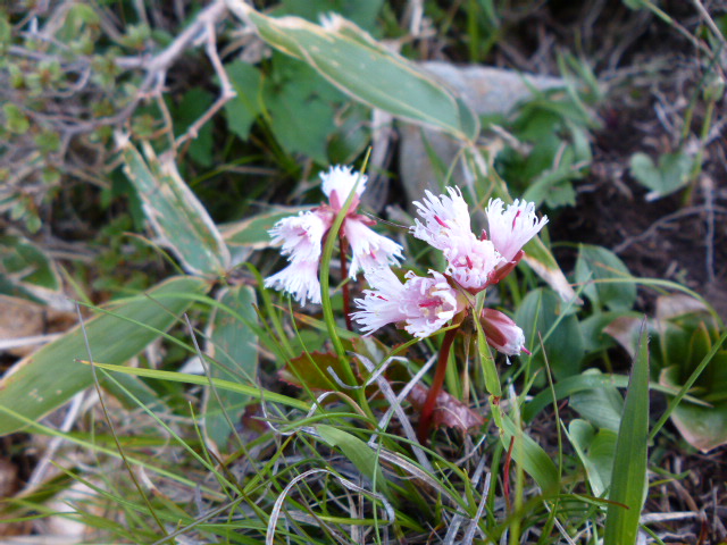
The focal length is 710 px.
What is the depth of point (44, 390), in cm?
32.0
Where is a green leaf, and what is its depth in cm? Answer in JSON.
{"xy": [366, 70], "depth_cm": 38.6}
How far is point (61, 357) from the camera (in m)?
0.332
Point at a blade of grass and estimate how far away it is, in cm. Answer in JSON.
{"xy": [206, 383], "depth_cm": 26.8}
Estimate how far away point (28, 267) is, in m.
0.443
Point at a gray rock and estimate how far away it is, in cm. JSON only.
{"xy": [479, 100], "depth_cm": 47.6}
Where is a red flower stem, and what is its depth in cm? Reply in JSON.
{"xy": [435, 387], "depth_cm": 27.3}
